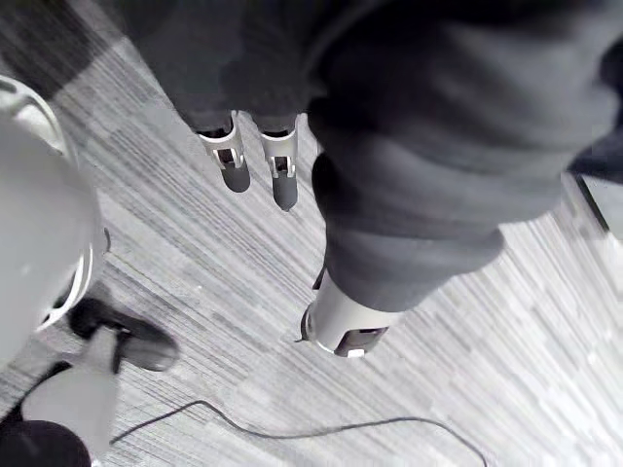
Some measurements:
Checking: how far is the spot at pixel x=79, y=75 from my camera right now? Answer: Its depth is about 44.5 cm.
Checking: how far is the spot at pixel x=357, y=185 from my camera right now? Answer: Its depth is about 6.3 cm.
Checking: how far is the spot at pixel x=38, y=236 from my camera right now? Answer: Its depth is about 16.4 cm.
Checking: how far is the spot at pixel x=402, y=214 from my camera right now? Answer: Its depth is about 6.4 cm.
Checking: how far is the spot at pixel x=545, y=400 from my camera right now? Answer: Its depth is about 96.5 cm.
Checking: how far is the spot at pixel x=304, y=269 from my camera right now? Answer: Its depth is about 62.7 cm.
